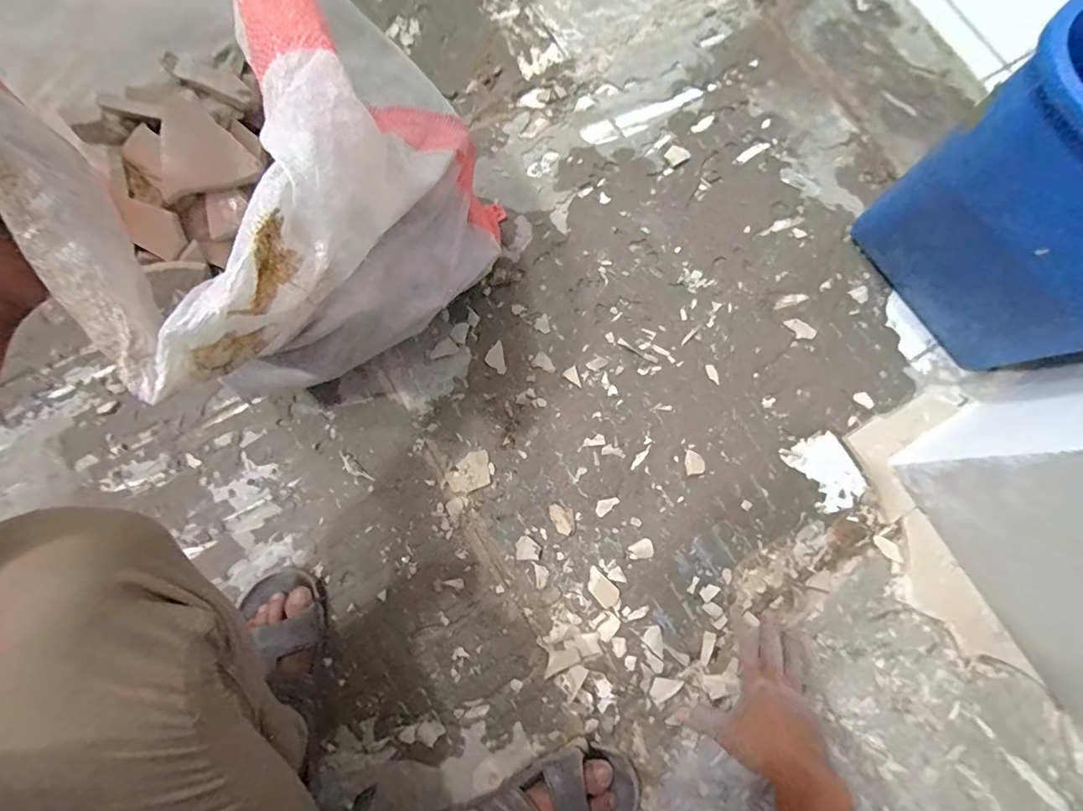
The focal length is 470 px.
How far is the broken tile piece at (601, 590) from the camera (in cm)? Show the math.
Edge pixels: (589, 573), (619, 603)
True size ≈ 5.4 cm
Apparent size = √((619 - 589)² + (603 - 573)²) = 42 px
Depth = focal length · true size / apparent size = 470 · 5.4 / 42 = 60.4 cm
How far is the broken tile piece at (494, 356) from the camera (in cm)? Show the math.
Edge pixels: (496, 341), (502, 375)
True size ≈ 4.7 cm
Apparent size = √((502 - 496)² + (375 - 341)²) = 35 px
Depth = focal length · true size / apparent size = 470 · 4.7 / 35 = 63.1 cm
